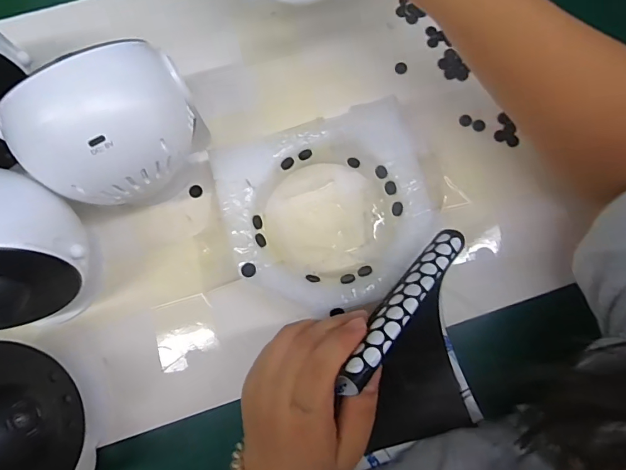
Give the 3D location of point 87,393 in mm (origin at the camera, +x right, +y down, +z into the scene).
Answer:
(-166, 117, 316)

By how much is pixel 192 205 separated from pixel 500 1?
0.251m

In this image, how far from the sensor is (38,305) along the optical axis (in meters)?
0.268

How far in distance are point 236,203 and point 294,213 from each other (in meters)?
0.054

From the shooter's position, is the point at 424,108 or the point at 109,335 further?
the point at 424,108

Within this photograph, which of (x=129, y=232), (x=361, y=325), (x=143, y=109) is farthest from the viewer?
(x=129, y=232)

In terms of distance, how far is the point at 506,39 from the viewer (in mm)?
264

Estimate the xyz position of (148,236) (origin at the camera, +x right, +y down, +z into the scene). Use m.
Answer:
(-0.130, 0.002, 0.338)

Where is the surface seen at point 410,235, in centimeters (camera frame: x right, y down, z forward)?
(6.9, 0.0, 30.5)

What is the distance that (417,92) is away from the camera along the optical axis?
1.191 ft

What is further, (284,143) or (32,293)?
(284,143)

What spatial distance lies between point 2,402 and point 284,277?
0.588 feet

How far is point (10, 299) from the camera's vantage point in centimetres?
25.3

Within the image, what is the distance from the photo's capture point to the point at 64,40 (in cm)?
31.1

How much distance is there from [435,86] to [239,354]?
27.1 centimetres

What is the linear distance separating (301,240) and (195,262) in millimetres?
83

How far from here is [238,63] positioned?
1.174 ft

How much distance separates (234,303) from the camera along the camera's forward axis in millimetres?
326

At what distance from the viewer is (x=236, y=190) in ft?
1.000

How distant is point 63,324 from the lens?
0.316m

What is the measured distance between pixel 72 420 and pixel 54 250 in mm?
114

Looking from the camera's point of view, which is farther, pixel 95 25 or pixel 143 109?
pixel 95 25

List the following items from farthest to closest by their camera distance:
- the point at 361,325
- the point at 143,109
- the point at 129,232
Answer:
the point at 129,232 → the point at 143,109 → the point at 361,325
